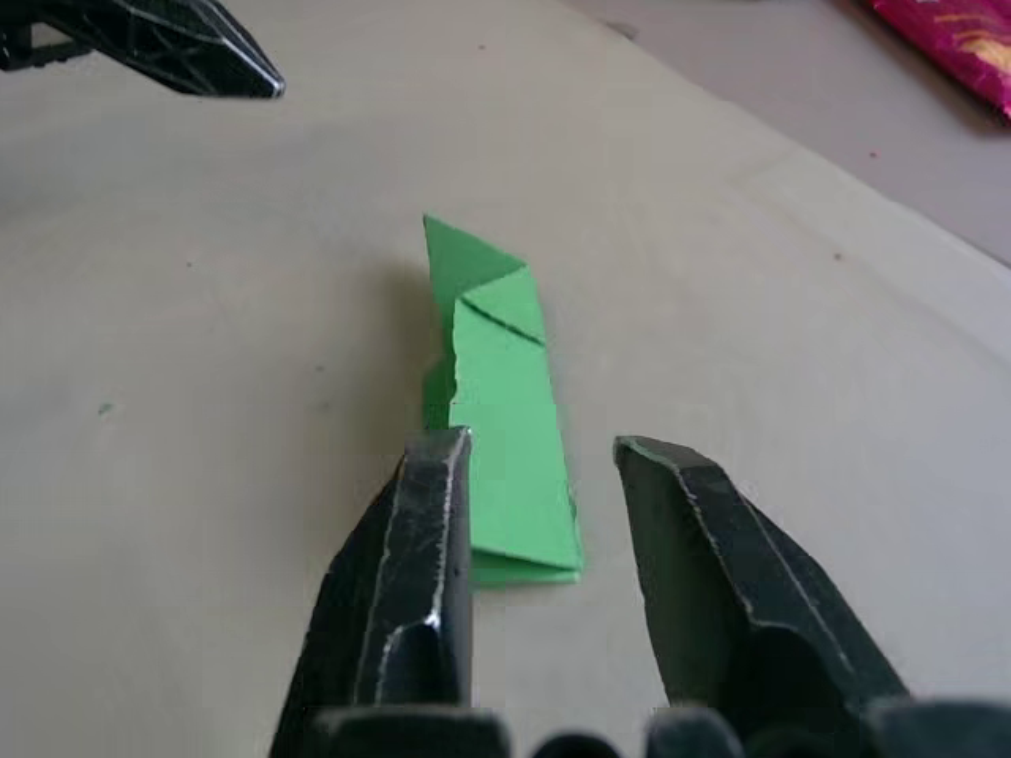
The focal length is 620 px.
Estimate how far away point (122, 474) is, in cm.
18.5
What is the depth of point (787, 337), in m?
0.228
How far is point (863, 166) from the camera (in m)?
0.300
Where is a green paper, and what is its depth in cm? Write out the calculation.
Pixel: (490, 386)
Edges: (423, 411), (549, 390)
Apparent size = √((549 - 423)² + (411 - 390)²) = 128 px
Real size ≈ 4.1 cm
Distance from the camera = focal length · real size / apparent size = 620 · 4.1 / 128 = 19.9 cm
